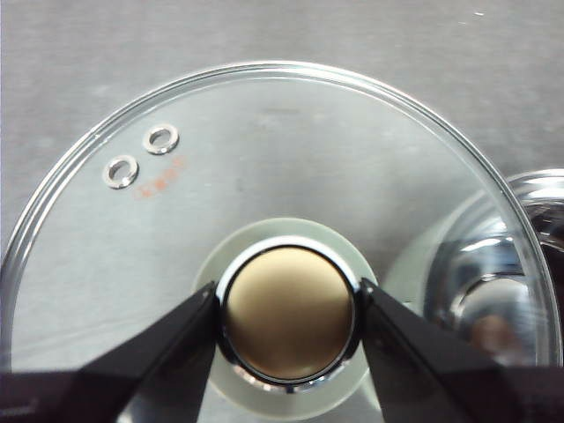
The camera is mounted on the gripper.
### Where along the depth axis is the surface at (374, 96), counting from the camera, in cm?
The surface at (374, 96) sits about 20.8 cm away.

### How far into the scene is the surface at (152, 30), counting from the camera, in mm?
521 mm, roughly.

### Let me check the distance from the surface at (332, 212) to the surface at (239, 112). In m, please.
Somewhere around 0.144 m.

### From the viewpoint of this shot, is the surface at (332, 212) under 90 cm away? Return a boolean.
true

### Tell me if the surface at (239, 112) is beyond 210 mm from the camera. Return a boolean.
true

